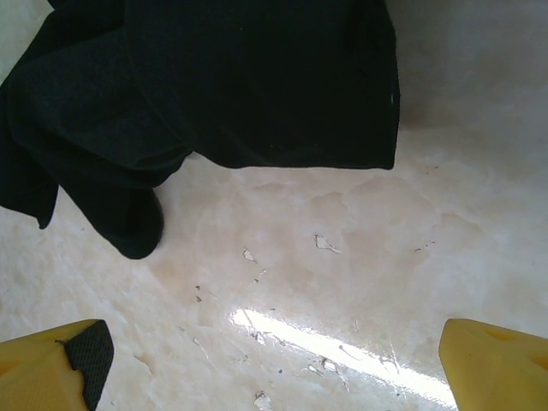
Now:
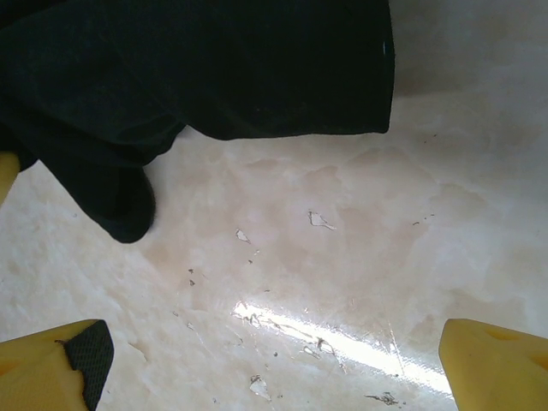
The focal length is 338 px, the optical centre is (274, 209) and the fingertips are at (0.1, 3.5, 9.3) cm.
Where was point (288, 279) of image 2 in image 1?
[294, 298]
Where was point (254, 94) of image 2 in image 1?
[269, 132]
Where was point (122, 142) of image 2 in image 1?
[137, 168]
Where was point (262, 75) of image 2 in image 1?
[277, 117]
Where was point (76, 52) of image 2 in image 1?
[100, 88]
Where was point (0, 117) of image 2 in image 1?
[23, 144]
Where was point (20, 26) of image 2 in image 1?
[47, 62]
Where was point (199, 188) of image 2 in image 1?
[207, 208]
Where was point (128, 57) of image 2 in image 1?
[150, 95]
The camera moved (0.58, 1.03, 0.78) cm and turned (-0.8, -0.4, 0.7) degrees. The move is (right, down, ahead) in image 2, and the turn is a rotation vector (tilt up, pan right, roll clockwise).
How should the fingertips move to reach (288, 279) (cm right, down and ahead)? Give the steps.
Same point in image 1: (294, 298)
Lens distortion: small
Without the rotation = (294, 298) rotated by (0.8, 0.4, -0.7) degrees = (297, 293)
Disparity in y = 293 - 279 = 14 px
Pixels from centre = 293 - 209 = 84 px
Depth = (focal length * move down - pixels from centre * move ahead) / disparity = (338 * 1.03 - 84 * 0.78) / 14 = (348.14 - 65.52) / 14 = 282.62 / 14 = 20.2 cm
Right of the camera = (x - centre x) * depth / focal length = (288 - 274) * 20.2 / 338 = 0.8 cm
Down from the camera = (y - centre y) * depth / focal length = (279 - 209) * 20.2 / 338 = 4.2 cm
Offset = (right, down, depth) - fingertips = (0.8, 4.2, 20.2) - (0.1, 3.5, 9.3) = (0.7, 0.7, 10.9) cm
If I closed now, would that point be between the fingertips? no
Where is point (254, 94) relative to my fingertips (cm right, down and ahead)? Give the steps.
Same point in image 1: (269, 132)
Lens distortion: small
Without the rotation = (269, 132) rotated by (0.8, 0.4, -0.7) degrees = (270, 127)
Disparity in y = 127 - 94 = 33 px
Pixels from centre = 127 - 209 = -82 px
Depth = (focal length * move down - pixels from centre * move ahead) / disparity = (338 * 1.03 - (-82) * 0.78) / 33 = (348.14 - (-63.96)) / 33 = 412.1 / 33 = 12.5 cm
Right of the camera = (x - centre x) * depth / focal length = (254 - 274) * 12.5 / 338 = -0.7 cm
Down from the camera = (y - centre y) * depth / focal length = (94 - 209) * 12.5 / 338 = -4.3 cm
Offset = (right, down, depth) - fingertips = (-0.7, -4.3, 12.5) - (0.1, 3.5, 9.3) = (-0.8, -7.8, 3.2) cm
If I closed now, would that point be between the fingertips? no
